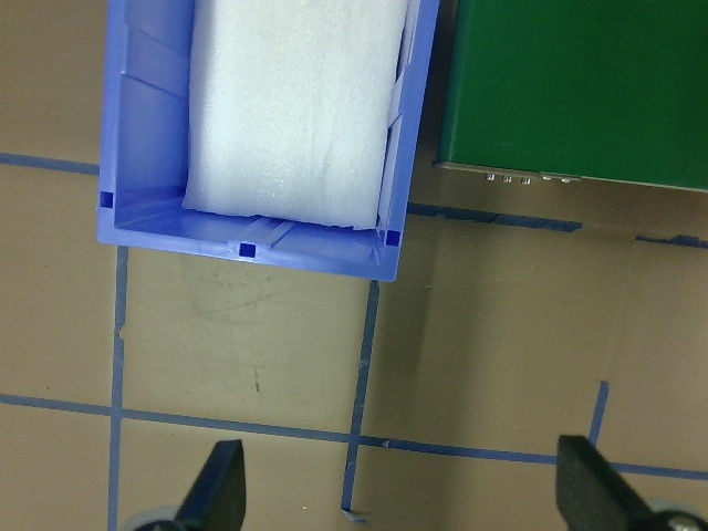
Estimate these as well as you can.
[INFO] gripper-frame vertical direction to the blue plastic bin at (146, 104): up
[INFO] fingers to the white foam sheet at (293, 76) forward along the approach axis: 28 cm
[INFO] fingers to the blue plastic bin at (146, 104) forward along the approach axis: 21 cm
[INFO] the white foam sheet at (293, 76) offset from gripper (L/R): left by 6 cm
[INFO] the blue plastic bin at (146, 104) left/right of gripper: left
